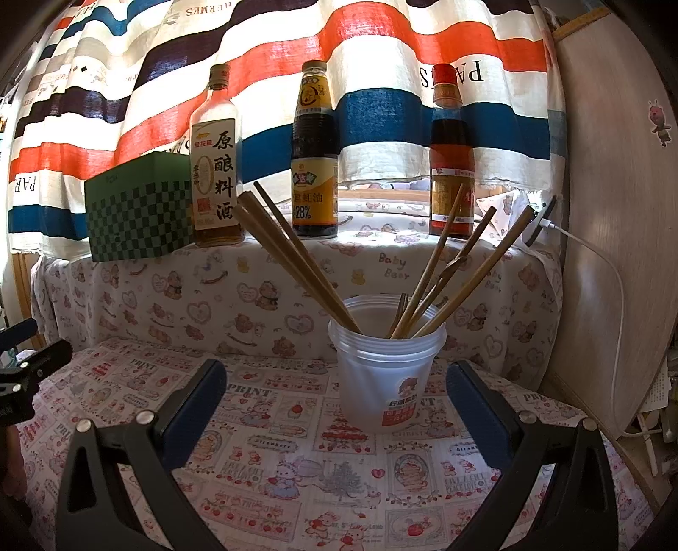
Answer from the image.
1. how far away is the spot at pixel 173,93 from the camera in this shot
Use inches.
10.5in
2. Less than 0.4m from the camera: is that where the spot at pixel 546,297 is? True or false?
true
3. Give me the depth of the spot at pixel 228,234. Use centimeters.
29.9cm
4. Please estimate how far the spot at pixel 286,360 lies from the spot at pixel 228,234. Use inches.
6.9in
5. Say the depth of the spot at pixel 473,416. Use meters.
0.075m
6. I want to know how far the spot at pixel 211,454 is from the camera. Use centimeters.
16.7cm
